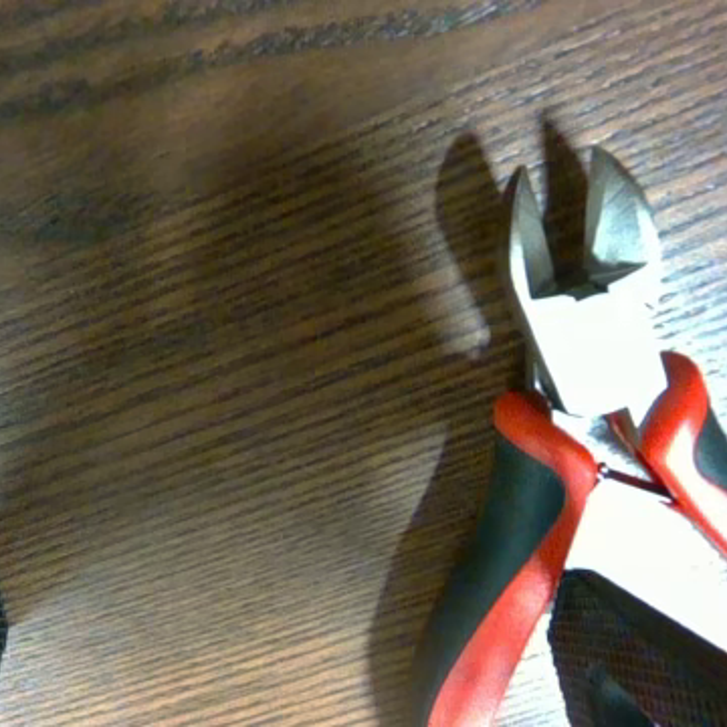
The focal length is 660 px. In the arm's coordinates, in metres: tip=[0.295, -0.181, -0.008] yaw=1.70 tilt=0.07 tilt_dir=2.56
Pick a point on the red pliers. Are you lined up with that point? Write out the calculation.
Red pliers: at (602, 374)
Where the gripper would land: (274, 585)
Error right in the image ≈ 0.036 m
Error up in the image ≈ 0.039 m
Image right, in the arm's axes = (cos(yaw), sin(yaw)) = (cos(1.70), sin(1.70)) = (-0.129, 0.992)
Image up, in the arm's axes = (-sin(yaw), cos(yaw)) = (-0.992, -0.129)
Move = error right × image right + error up × image up = 0.036 × (-0.129, 0.992) + 0.039 × (-0.992, -0.129) = (-0.043, 0.031) m
New position = tip + move = (0.295, -0.181) + (-0.043, 0.031) = (0.252, -0.150) m
Length of the move = √((-0.043)² + 0.031²) = 0.053 m
Lined up (within 0.02 m)? 0.053 ≥ 0.02, so no
